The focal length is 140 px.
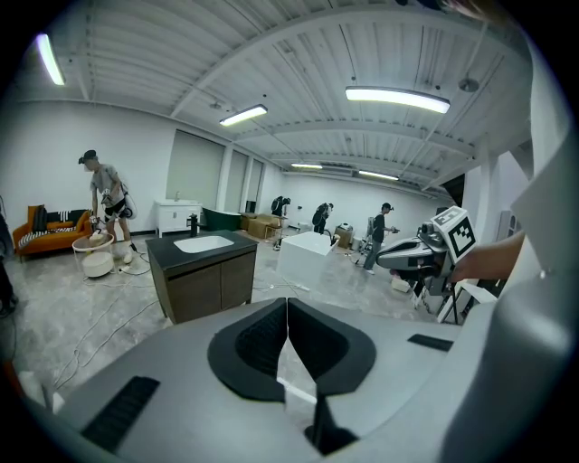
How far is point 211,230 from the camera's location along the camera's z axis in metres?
3.33

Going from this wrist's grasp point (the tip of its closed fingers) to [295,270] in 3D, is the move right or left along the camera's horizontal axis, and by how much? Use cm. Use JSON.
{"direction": "right", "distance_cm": 10.5}

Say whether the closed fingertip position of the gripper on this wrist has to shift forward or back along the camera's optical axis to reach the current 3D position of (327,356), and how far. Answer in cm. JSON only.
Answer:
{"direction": "back", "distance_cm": 5.1}

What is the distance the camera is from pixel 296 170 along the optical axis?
5.10m

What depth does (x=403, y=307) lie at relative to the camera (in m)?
1.56

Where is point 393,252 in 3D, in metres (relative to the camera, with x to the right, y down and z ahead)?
(0.208, 0.041, 0.227)

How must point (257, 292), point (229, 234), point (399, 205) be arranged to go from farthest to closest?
point (399, 205) → point (257, 292) → point (229, 234)

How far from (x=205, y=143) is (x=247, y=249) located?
3651 millimetres

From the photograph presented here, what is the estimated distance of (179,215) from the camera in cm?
250.8

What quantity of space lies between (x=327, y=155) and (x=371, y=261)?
3.25 metres

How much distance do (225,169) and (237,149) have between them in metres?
0.79

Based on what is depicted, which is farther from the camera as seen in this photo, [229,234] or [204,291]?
[229,234]

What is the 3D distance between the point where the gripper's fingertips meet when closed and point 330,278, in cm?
243.7

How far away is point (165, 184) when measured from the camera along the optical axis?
2.35 metres

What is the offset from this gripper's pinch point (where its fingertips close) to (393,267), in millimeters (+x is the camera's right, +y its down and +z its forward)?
(191, 13, 106)

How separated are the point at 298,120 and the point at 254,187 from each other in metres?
3.10

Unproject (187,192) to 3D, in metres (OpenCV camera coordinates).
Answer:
(-2.556, -1.020, 2.959)

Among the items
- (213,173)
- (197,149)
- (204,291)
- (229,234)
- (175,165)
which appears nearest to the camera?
(204,291)

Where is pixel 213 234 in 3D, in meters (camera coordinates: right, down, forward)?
(-0.682, 0.025, 1.154)

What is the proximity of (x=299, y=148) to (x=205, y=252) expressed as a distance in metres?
4.14

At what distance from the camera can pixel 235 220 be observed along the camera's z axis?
3867mm

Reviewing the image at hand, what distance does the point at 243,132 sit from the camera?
10.398 feet

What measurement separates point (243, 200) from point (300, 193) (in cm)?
234.8

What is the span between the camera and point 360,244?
14.698 feet

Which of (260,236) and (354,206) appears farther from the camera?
(354,206)

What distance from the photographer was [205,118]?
233.0 cm

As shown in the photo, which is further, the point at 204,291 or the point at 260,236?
the point at 260,236
